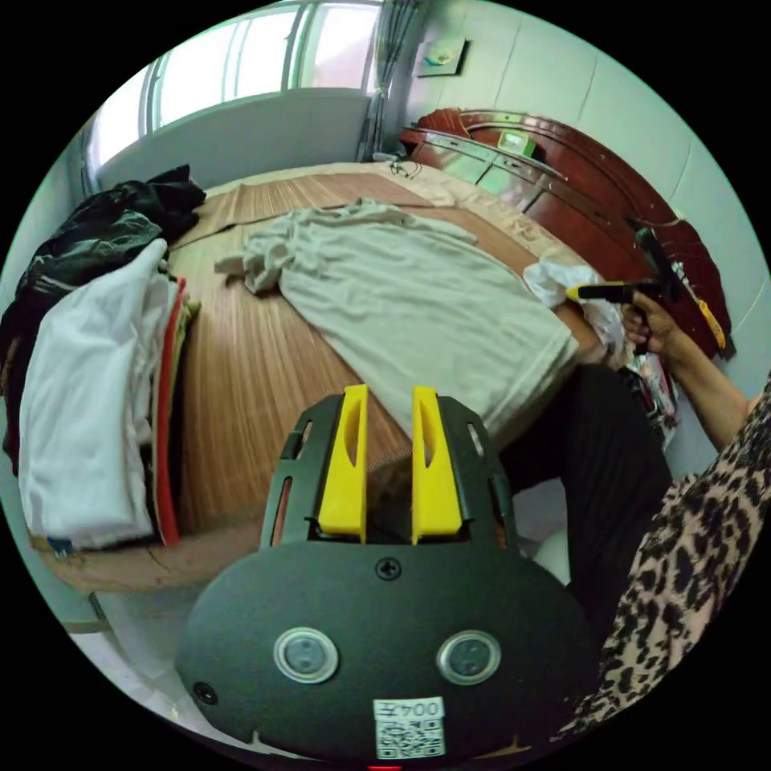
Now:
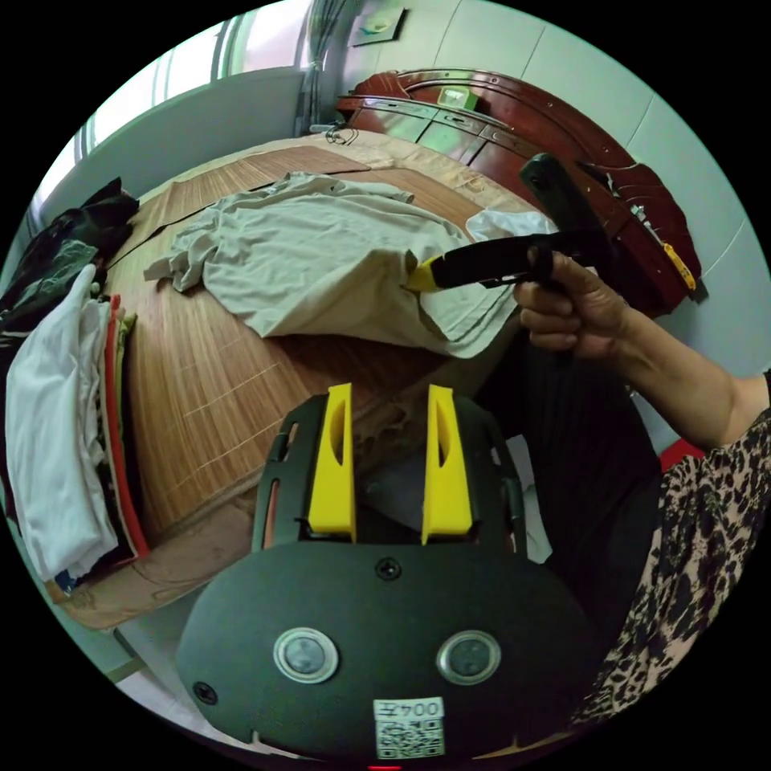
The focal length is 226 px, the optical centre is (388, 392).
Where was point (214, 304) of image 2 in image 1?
[290, 313]
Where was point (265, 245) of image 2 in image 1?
[342, 265]
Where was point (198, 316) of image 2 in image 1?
[271, 320]
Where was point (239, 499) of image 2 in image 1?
hidden
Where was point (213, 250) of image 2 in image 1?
[290, 259]
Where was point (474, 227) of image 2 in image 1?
[531, 278]
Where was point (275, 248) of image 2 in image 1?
[352, 270]
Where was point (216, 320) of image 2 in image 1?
[291, 329]
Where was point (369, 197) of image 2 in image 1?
[438, 235]
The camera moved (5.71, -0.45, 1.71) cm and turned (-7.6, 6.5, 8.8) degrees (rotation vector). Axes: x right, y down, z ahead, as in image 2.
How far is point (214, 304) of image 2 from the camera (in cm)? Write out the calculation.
Match in image 1: (290, 313)
Lens distortion: too large to triangulate
Depth by eye ≈ 27.5 cm
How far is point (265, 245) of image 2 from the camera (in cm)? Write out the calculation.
Match in image 1: (342, 265)
Lens distortion: too large to triangulate
Depth by eye ≈ 34.1 cm
